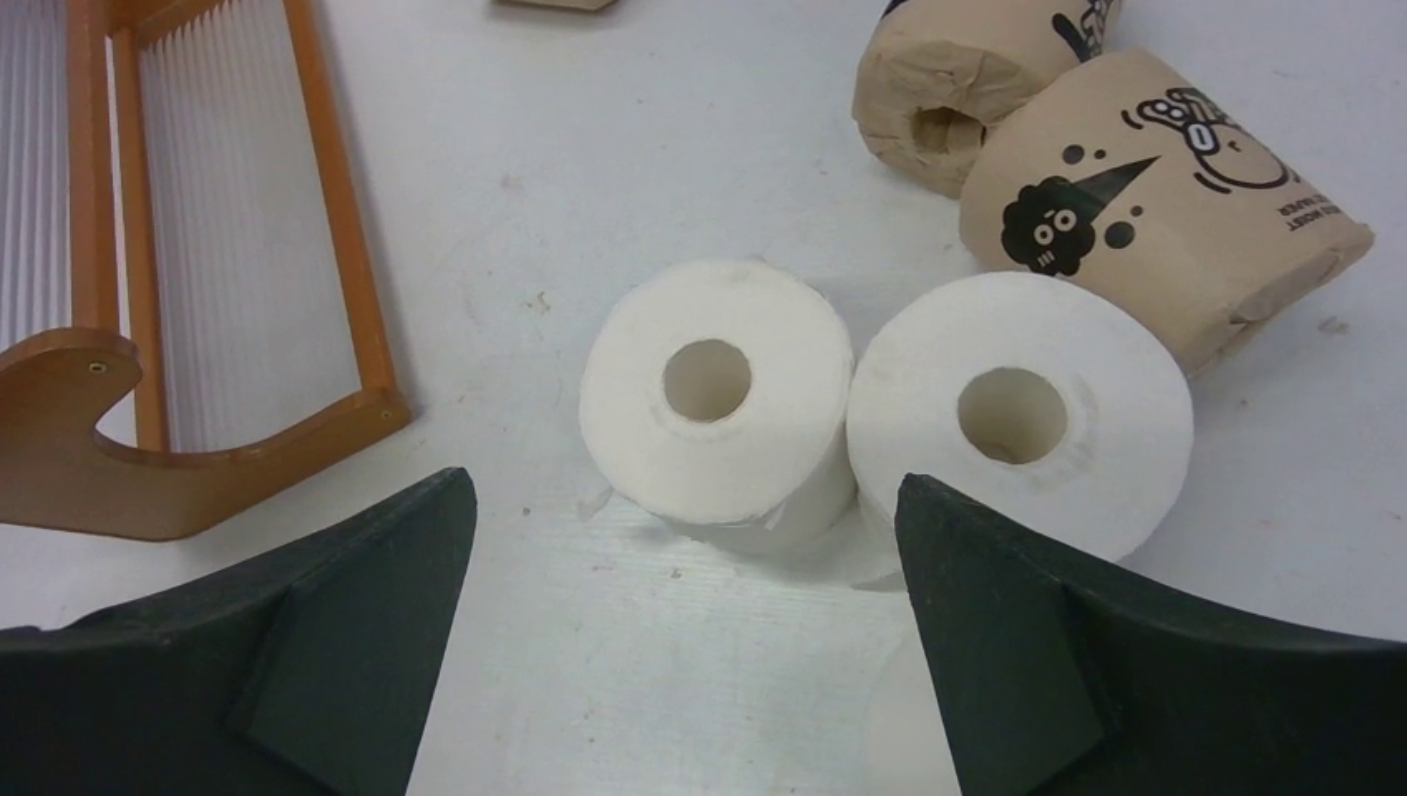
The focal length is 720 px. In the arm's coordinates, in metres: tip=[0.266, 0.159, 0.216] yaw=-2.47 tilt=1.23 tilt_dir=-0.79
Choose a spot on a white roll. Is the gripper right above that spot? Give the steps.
White roll: pixel (720, 364)
Where the gripper would land: (817, 580)
Error right in the picture ≈ -0.022 m
Error up in the picture ≈ 0.076 m
Picture right, in the arm's axes = (cos(yaw), sin(yaw)) = (cos(-2.47), sin(-2.47)) = (-0.783, -0.622)
Picture up, in the arm's axes = (-sin(yaw), cos(yaw)) = (0.622, -0.783)
Move = error right * picture right + error up * picture up = -0.022 * (-0.783, -0.622) + 0.076 * (0.622, -0.783) = (0.064, -0.046) m
New position = tip + move = (0.266, 0.159) + (0.064, -0.046) = (0.330, 0.113) m
Distance to move = sqrt(0.064^2 + (-0.046)^2) = 0.079 m
Lined up (within 0.02 m)? 0.079 >= 0.02, so no
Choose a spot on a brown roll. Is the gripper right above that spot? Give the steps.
Brown roll: pixel (1130, 198)
Where the gripper would land: (817, 580)
Error right in the picture ≈ 0.133 m
Error up in the picture ≈ 0.123 m
Picture right, in the arm's axes = (cos(yaw), sin(yaw)) = (cos(-2.47), sin(-2.47)) = (-0.783, -0.622)
Picture up, in the arm's axes = (-sin(yaw), cos(yaw)) = (0.622, -0.783)
Move = error right * picture right + error up * picture up = 0.133 * (-0.783, -0.622) + 0.123 * (0.622, -0.783) = (-0.028, -0.179) m
New position = tip + move = (0.266, 0.159) + (-0.028, -0.179) = (0.238, -0.020) m
Distance to move = sqrt((-0.028)^2 + (-0.179)^2) = 0.181 m
Lined up (within 0.02 m)? 0.181 >= 0.02, so no
